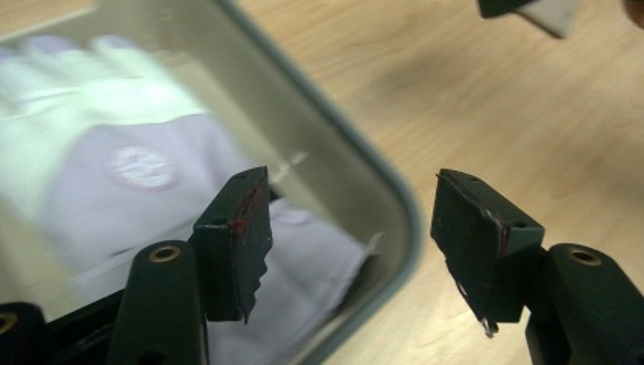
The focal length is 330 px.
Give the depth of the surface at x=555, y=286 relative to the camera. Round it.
approx. 6cm
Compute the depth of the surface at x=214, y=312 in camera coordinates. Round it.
approx. 7cm
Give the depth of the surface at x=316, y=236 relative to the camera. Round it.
approx. 17cm
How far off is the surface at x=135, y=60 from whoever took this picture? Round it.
approx. 20cm
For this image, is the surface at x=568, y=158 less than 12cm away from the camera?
no
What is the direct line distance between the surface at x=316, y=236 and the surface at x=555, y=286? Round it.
approx. 11cm
